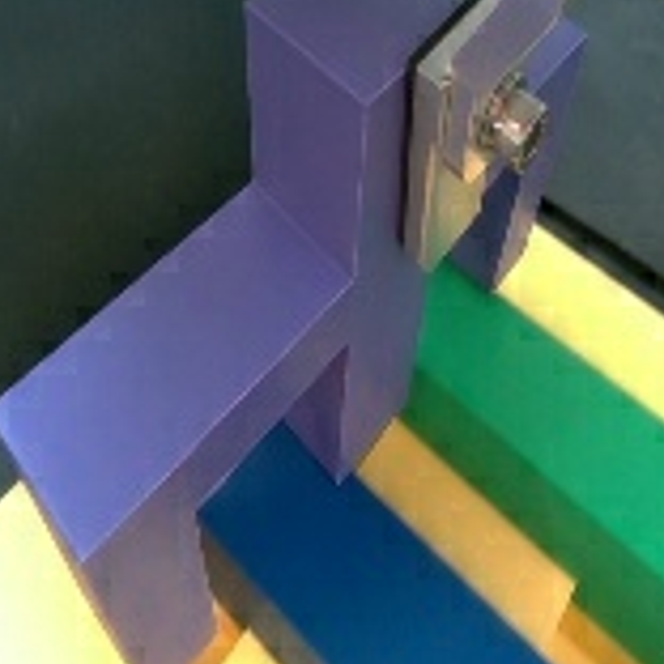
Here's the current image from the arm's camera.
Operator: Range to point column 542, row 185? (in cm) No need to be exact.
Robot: 20 cm
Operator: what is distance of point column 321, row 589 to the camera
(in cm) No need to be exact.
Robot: 17 cm
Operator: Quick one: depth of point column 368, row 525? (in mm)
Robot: 180 mm
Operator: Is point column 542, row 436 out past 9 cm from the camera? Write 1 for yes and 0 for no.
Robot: 1
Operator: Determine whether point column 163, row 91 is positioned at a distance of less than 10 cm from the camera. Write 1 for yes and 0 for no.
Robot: 0
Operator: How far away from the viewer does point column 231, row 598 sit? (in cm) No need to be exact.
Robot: 19 cm
